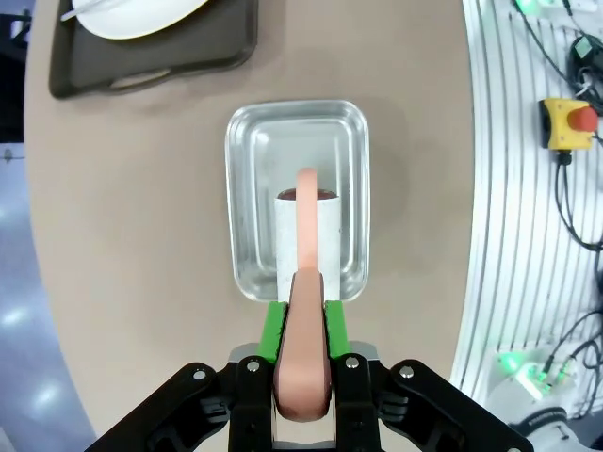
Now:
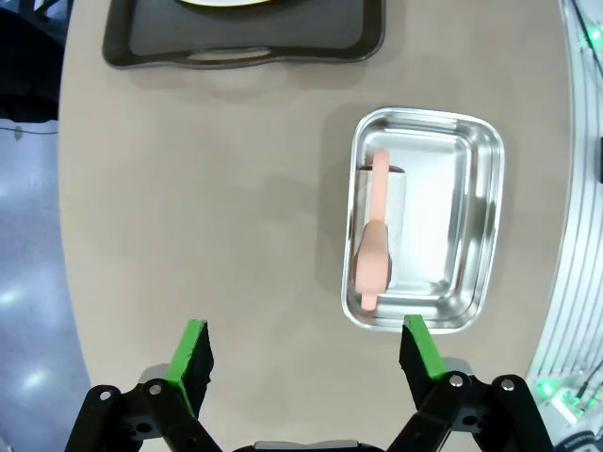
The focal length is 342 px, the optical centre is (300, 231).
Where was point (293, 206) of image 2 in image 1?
[201, 199]
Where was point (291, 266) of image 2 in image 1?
[207, 251]
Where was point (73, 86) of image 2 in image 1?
[32, 117]
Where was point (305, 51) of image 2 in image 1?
[196, 66]
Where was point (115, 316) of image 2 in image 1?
[81, 307]
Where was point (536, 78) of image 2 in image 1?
[423, 50]
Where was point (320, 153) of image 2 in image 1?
[218, 150]
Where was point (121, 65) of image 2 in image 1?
[63, 97]
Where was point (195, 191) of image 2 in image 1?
[127, 194]
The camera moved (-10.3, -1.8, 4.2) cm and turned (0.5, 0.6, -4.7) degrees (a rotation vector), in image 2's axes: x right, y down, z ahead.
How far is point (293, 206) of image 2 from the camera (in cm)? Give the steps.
Match in image 1: (201, 199)
Lens distortion: small
With the camera's turn undone = (201, 199) rotated by (-0.5, -0.6, 4.7) degrees = (200, 194)
Shift in x = 200 - 293 = -93 px
Pixels from centre = 200 - 300 = -100 px
Depth = (focal length × move right - pixels from centre × move ahead) / shift = (342 × (-10.3) - (-100) × 4.2) / (-93) = (-3522.6 - (-420)) / (-93) = -3102.6 / (-93) = 33.4 cm
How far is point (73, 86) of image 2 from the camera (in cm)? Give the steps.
Match in image 1: (32, 117)
Lens distortion: too large to triangulate
Depth ≈ 32.3 cm
